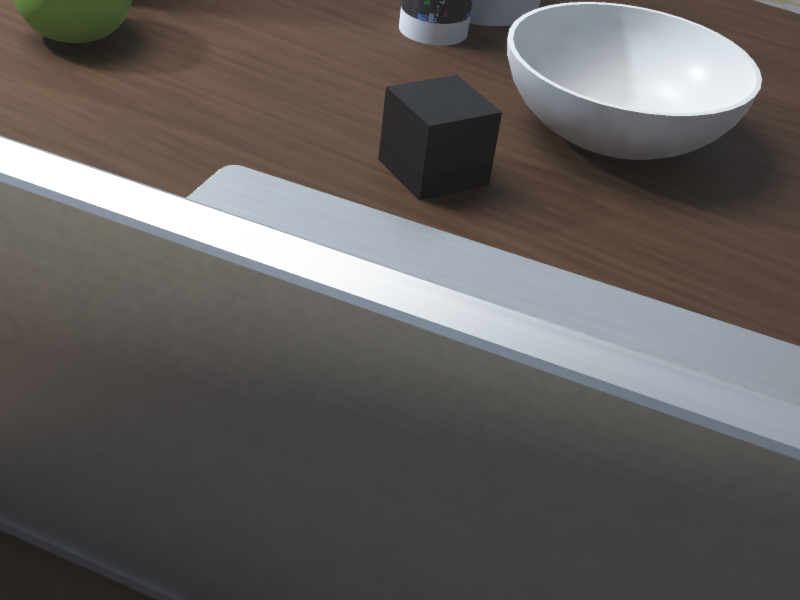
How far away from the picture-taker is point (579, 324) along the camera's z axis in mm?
486

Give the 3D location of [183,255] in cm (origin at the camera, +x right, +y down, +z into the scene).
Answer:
(-3.3, -0.7, 16.8)

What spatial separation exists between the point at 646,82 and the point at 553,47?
0.203 ft

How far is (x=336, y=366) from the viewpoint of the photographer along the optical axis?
0.176 m

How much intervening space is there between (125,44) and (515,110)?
241mm

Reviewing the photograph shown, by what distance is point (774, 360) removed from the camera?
48.0 centimetres

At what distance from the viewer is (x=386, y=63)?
69.7 cm

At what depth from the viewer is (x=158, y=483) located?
0.265 m

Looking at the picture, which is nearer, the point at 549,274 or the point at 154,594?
the point at 154,594

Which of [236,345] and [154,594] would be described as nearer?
[236,345]

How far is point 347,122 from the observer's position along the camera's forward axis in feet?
2.074

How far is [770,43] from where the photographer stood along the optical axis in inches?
31.00

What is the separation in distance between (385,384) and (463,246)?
1.161 ft

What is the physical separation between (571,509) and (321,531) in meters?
0.078

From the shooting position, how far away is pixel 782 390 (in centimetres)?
46.5

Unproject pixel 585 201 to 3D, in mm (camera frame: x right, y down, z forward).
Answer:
(98, -52, 591)

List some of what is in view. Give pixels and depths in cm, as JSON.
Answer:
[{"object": "bowl", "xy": [629, 76], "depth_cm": 68.9}]

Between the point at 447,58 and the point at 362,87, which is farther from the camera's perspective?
the point at 447,58
